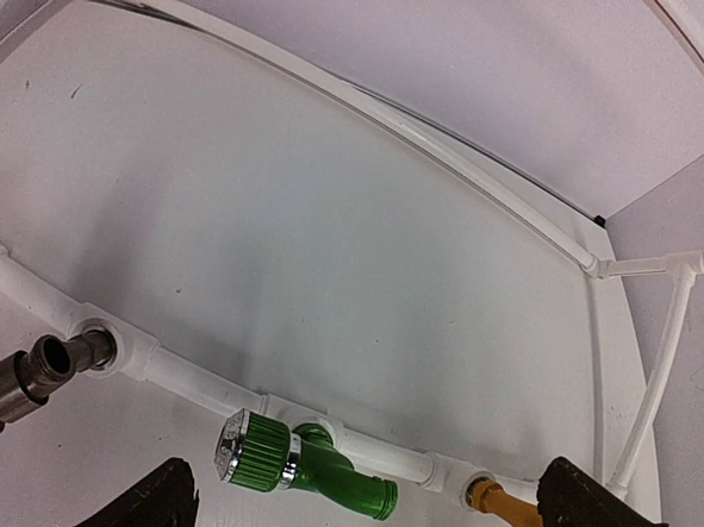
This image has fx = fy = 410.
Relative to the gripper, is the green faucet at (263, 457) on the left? yes
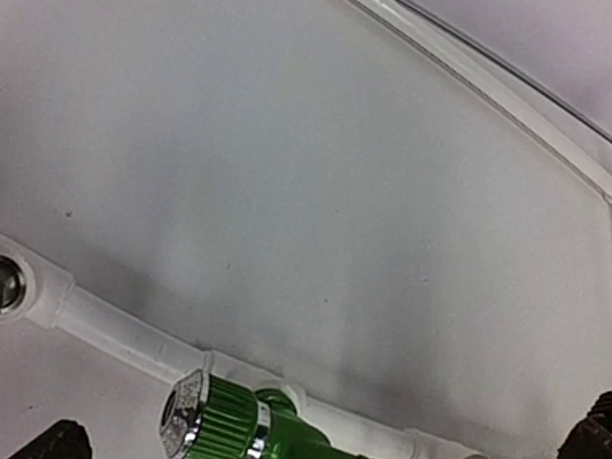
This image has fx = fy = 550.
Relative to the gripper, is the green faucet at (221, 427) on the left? yes
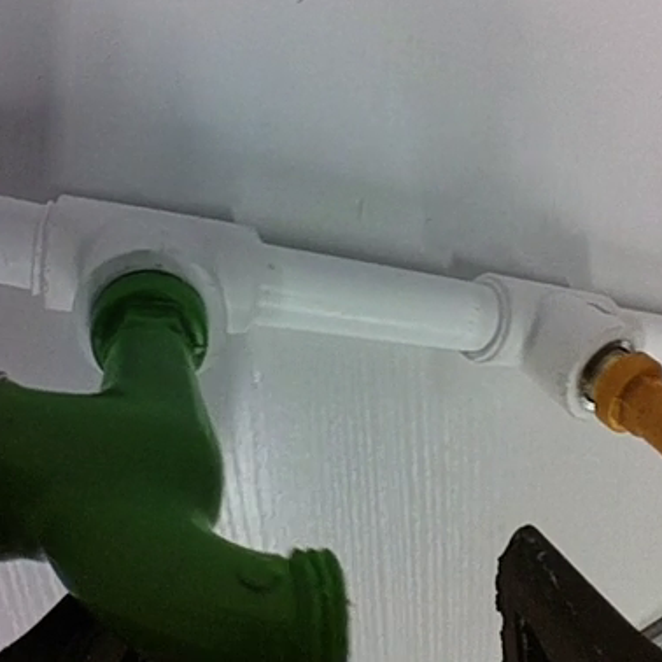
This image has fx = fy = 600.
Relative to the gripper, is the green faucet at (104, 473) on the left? yes
